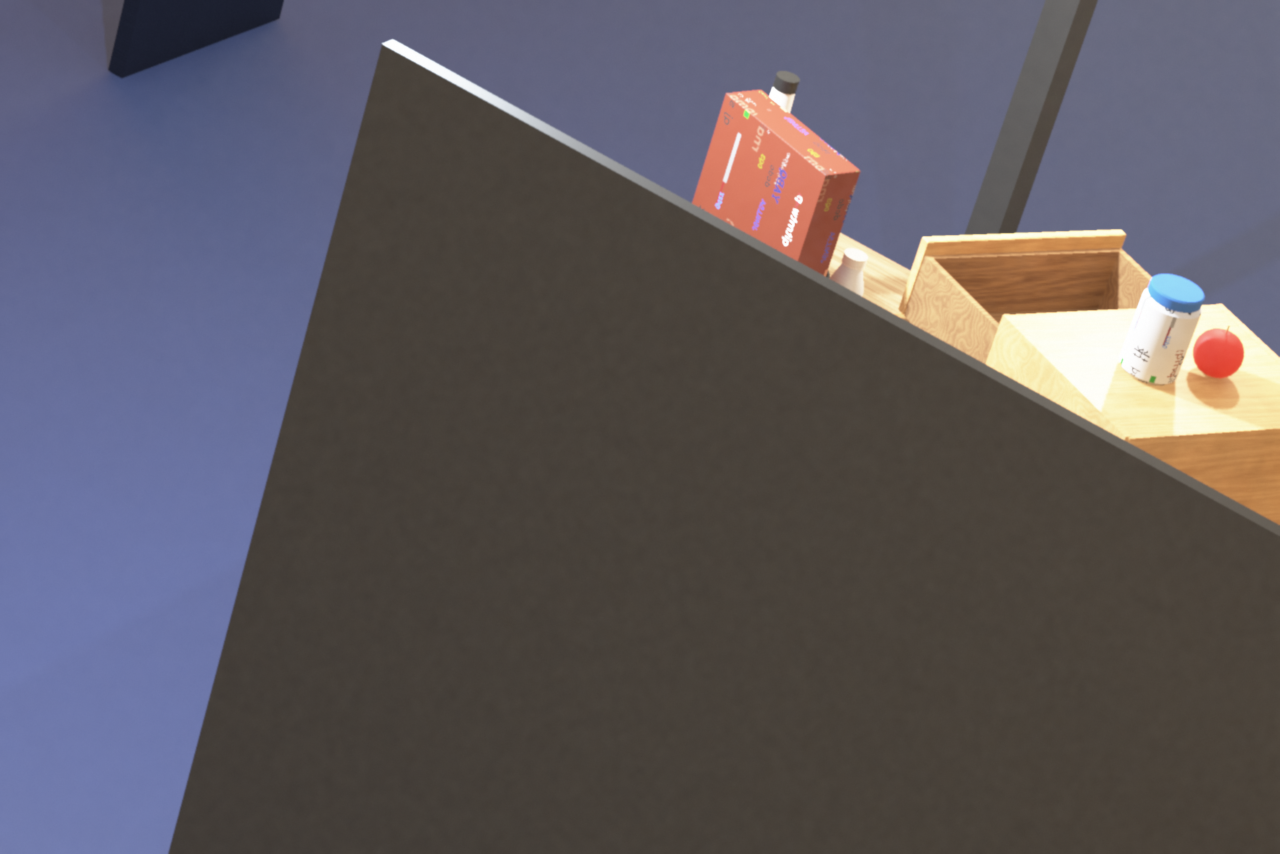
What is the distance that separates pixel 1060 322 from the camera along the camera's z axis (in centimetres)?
518.7

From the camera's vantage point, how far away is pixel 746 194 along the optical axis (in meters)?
5.365

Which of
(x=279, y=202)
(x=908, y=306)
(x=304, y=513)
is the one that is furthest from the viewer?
(x=279, y=202)

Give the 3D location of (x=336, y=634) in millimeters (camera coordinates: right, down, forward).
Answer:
(-345, 236, 4983)

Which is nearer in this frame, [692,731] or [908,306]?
[692,731]

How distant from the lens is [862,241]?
303.01 inches

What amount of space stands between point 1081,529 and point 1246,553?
0.181 metres

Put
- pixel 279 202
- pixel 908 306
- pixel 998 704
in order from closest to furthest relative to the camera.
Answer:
1. pixel 998 704
2. pixel 908 306
3. pixel 279 202

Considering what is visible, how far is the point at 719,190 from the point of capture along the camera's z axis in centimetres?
540.4

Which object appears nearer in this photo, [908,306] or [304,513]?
[304,513]

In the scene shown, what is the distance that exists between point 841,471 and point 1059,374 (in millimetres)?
612

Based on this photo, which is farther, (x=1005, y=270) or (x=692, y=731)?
(x=1005, y=270)

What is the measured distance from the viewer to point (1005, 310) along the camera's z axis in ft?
17.803

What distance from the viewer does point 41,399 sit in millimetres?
6520

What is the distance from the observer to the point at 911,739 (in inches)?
181.07

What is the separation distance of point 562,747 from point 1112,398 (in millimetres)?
767

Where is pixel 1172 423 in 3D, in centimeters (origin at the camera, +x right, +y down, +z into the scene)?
(61.3, -0.4, 504.3)

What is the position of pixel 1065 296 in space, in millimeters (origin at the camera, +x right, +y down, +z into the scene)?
(531, -163, 5466)

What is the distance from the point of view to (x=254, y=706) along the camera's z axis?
200.16 inches

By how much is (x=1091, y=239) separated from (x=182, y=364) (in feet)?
5.899

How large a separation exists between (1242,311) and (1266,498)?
8.970 ft

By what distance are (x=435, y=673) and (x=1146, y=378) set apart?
90.2 cm

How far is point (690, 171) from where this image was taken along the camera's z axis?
7752 millimetres
